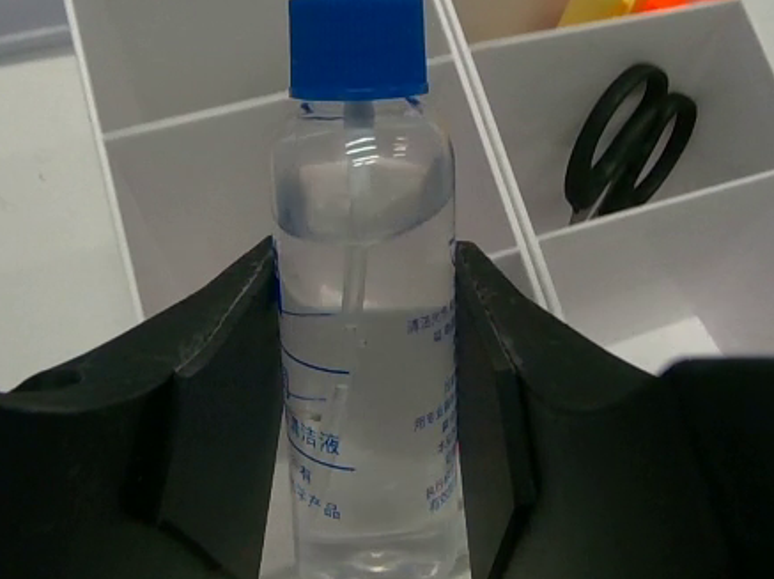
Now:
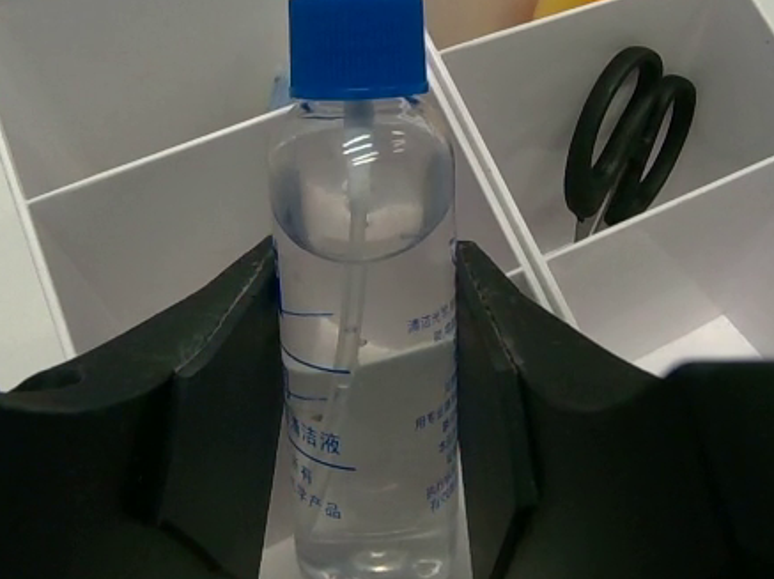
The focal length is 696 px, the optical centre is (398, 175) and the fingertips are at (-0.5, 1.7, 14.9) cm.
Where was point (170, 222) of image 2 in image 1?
[219, 170]
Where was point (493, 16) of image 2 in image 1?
[522, 20]
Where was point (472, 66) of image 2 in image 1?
[495, 63]
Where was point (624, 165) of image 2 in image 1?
[622, 167]
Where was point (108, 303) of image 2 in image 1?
[158, 242]
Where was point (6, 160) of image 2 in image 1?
[88, 95]
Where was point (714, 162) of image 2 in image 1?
[706, 172]
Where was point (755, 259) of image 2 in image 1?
[729, 264]
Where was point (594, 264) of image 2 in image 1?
[583, 250]
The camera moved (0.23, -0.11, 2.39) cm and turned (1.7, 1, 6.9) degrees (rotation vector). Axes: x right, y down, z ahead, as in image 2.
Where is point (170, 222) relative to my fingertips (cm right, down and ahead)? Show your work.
Match in image 1: (219, 170)
Lens distortion: small
Without the rotation = (219, 170) rotated by (-1.7, -1, -6.9) degrees = (208, 213)
Shift in x = 208 − 170 = 38 px
Pixels from centre = 208 − 398 = -190 px
Depth = (focal length × move right − pixels from centre × move ahead) / shift = (696 × 0.23 − (-190) × 2.39) / 38 = (160.08 − (-454.1)) / 38 = 614.18 / 38 = 16.2 cm
Right of the camera = (x − centre x) × depth / focal length = (170 − 398) × 16.2 / 696 = -5.3 cm
Down from the camera = (y − centre y) × depth / focal length = (222 − 175) × 16.2 / 696 = 1.1 cm
Offset = (right, down, depth) − fingertips = (-5.3, 1.1, 16.2) − (-0.5, 1.7, 14.9) = (-4.8, -0.6, 1.3) cm
Between the fingers? maybe
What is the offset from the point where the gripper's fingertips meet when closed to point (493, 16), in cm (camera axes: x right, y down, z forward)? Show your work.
Match in image 1: (522, 20)
Lens distortion: small
Without the rotation = (522, 20) rotated by (-1.7, -1, -6.9) degrees = (491, 29)
Shift in y = 29 − 16 = 13 px
Pixels from centre = 29 − 175 = -146 px
Depth = (focal length × move down − pixels from centre × move ahead) / shift = (696 × (-0.11) − (-146) × 2.39) / 13 = (-76.56 − (-348.94)) / 13 = 272.38 / 13 = 21.0 cm
Right of the camera = (x − centre x) × depth / focal length = (493 − 398) × 21.0 / 696 = 2.9 cm
Down from the camera = (y − centre y) × depth / focal length = (16 − 175) × 21.0 / 696 = -4.8 cm
Offset = (right, down, depth) − fingertips = (2.9, -4.8, 21.0) − (-0.5, 1.7, 14.9) = (3.4, -6.5, 6.1) cm
Between the fingers? no
